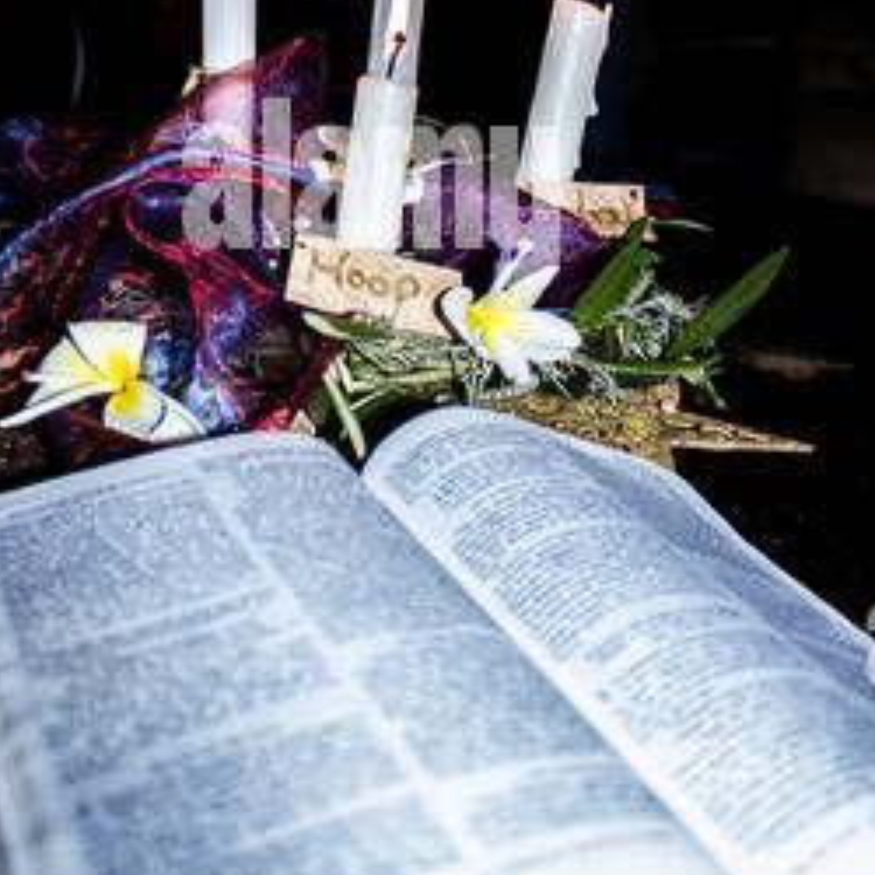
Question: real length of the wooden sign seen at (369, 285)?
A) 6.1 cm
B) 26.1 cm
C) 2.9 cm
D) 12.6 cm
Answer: A) 6.1 cm

